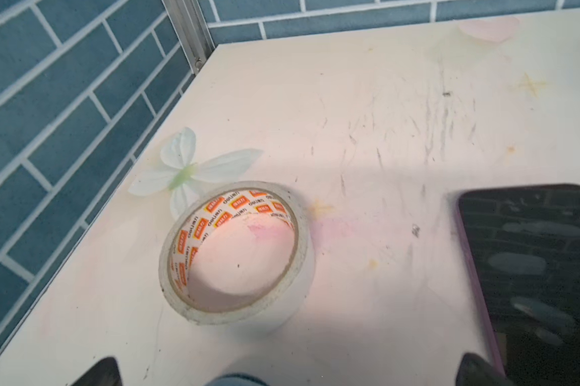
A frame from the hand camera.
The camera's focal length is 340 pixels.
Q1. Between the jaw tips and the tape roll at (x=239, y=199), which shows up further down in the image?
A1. the jaw tips

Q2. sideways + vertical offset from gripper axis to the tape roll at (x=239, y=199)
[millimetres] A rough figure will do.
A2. left: 30 millimetres, down: 35 millimetres

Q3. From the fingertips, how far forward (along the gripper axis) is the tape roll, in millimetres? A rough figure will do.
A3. ~145 millimetres

